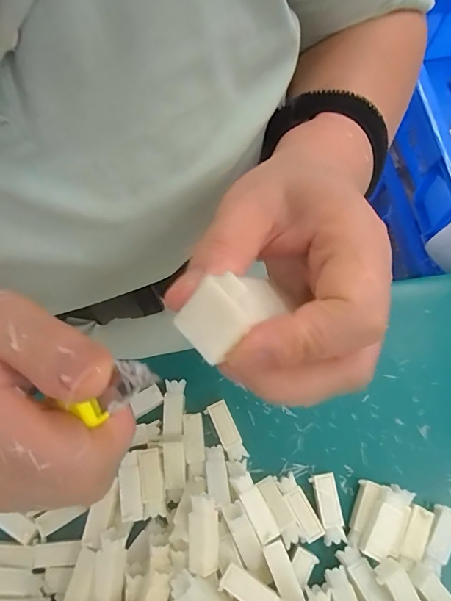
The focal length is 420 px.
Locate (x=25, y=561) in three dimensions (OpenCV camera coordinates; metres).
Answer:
(-0.186, 0.242, 0.393)

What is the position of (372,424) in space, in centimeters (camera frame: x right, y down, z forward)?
(15.5, 13.1, 44.8)

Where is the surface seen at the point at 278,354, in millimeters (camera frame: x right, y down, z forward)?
(15, 16, 122)

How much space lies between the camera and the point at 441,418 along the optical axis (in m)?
0.448

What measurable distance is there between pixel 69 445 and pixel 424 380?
424mm

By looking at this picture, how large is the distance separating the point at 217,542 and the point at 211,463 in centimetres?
7.0

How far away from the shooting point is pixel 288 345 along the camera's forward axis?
0.121 m

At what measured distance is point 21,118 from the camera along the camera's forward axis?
0.172 meters

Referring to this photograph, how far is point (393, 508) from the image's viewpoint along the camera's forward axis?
0.391 m

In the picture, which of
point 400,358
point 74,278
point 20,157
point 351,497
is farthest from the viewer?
point 400,358

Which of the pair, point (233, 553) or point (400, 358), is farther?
point (400, 358)

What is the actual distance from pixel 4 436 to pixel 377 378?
1.363 ft

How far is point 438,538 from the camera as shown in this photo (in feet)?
1.294

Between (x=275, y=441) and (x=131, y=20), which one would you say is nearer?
(x=131, y=20)

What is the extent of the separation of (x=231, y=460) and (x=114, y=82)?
35.7cm

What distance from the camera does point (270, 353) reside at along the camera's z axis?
4.84 inches

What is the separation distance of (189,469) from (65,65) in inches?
14.31

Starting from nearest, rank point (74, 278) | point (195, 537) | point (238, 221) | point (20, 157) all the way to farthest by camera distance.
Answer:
point (238, 221) → point (20, 157) → point (74, 278) → point (195, 537)

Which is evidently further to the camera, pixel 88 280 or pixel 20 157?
pixel 88 280

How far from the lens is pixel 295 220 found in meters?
0.150

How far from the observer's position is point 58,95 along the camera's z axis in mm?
166

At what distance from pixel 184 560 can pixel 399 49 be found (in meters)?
0.418

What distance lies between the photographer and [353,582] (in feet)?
1.222
